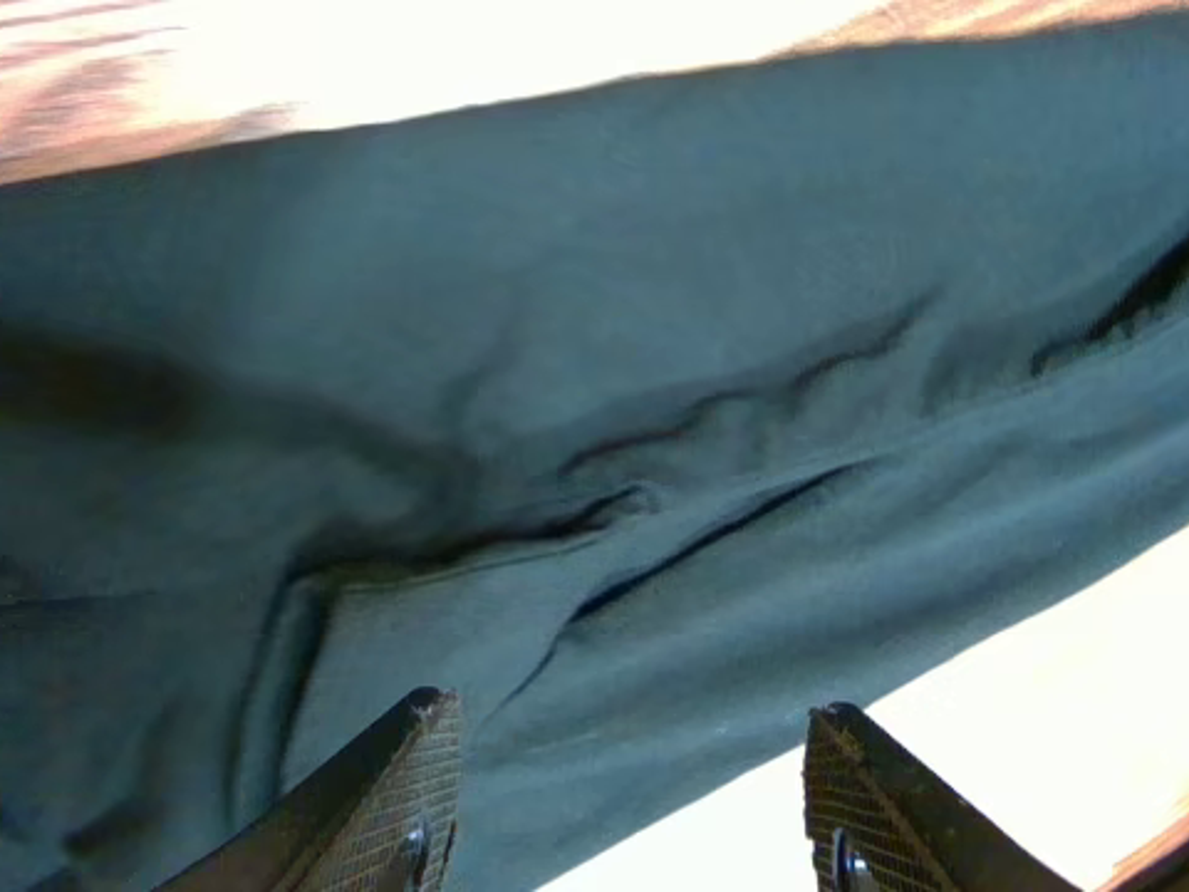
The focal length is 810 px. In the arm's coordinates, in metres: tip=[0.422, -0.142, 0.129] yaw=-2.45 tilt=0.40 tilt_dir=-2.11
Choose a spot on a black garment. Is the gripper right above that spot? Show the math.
Black garment: at (613, 405)
Going straight down, the gripper lands at: (450, 425)
Gap right in the picture ≈ 0.045 m
Gap up in the picture ≈ 0.001 m
Picture right, in the arm's axes = (cos(yaw), sin(yaw)) = (cos(-2.45), sin(-2.45)) = (-0.770, -0.638)
Picture up, in the arm's axes = (-sin(yaw), cos(yaw)) = (0.638, -0.770)
Move = gap right × picture right + gap up × picture up = 0.045 × (-0.770, -0.638) + 0.001 × (0.638, -0.770) = (-0.034, -0.029) m
Target = tip + move = (0.422, -0.142) + (-0.034, -0.029) = (0.388, -0.171) m
Distance to move = √((-0.034)² + (-0.029)²) = 0.045 m
Lined up (within 0.02 m)? 0.045 ≥ 0.02, so no
